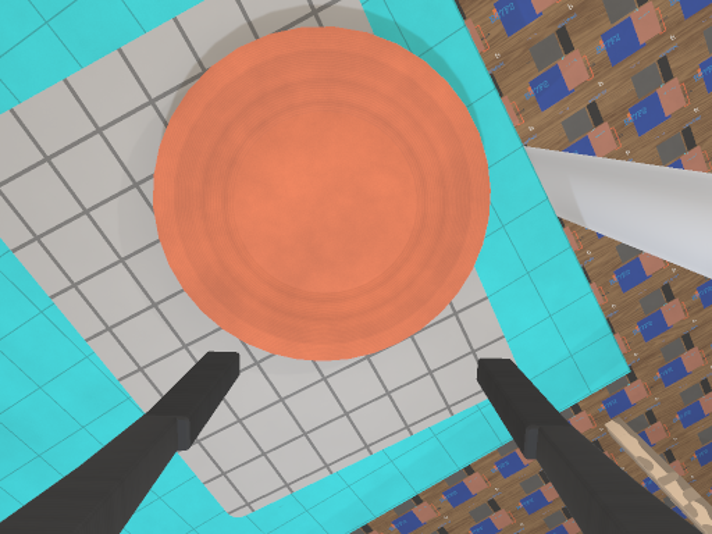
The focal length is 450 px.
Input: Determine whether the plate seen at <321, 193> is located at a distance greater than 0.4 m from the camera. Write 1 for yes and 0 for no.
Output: 0
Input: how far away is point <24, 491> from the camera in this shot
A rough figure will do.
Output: 0.39 m
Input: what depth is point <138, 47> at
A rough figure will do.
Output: 0.30 m
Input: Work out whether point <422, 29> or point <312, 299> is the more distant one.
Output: point <312, 299>
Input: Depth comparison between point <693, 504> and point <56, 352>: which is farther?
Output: point <693, 504>
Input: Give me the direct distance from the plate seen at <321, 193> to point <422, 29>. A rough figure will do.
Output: 0.13 m
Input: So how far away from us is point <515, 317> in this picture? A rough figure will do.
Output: 0.39 m
